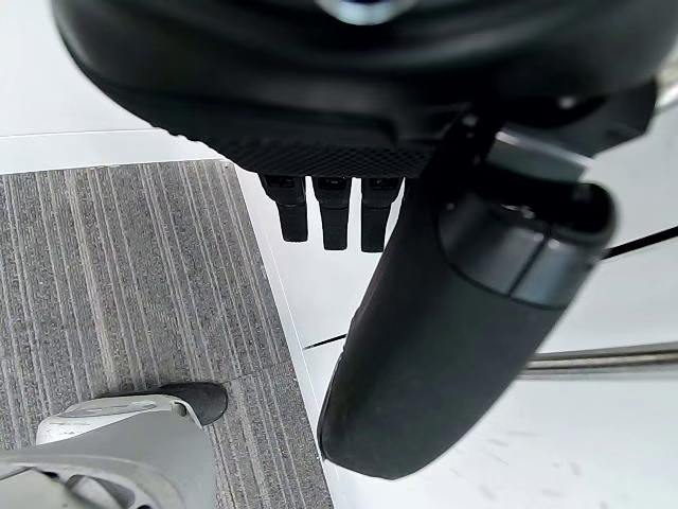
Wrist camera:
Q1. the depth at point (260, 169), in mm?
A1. 77

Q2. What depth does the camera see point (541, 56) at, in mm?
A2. 41

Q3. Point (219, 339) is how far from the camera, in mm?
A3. 573

